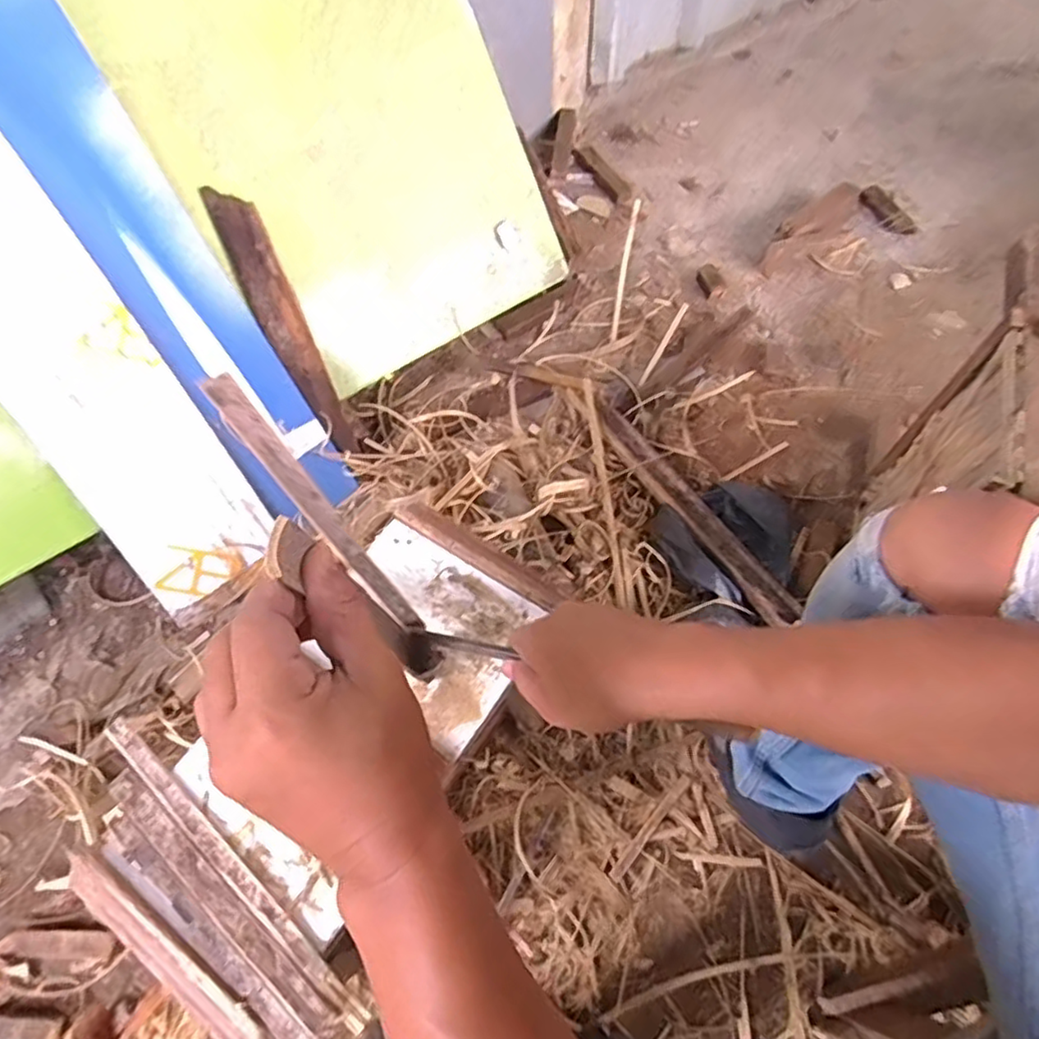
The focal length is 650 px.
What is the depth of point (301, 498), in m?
0.37
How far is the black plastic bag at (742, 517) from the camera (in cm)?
85.0
